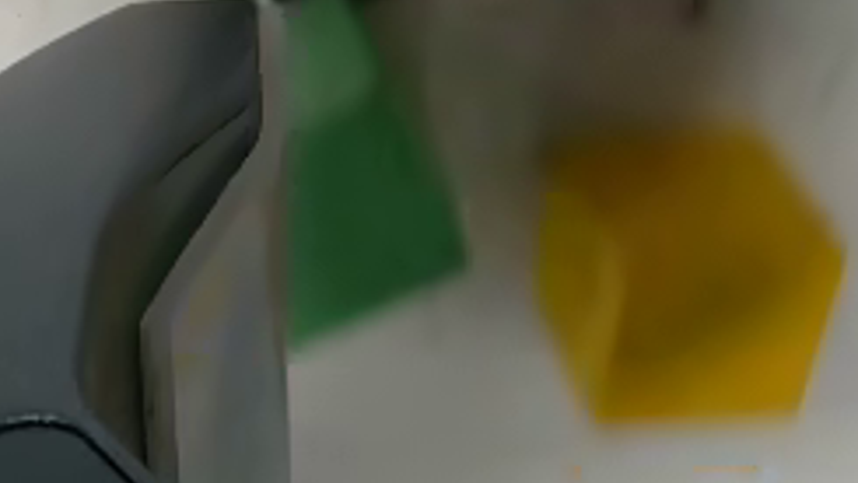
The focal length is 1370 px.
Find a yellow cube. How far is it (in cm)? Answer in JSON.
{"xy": [691, 271], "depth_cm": 23.6}
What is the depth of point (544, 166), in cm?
26.1
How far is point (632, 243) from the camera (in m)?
0.24
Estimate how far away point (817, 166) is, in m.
0.27
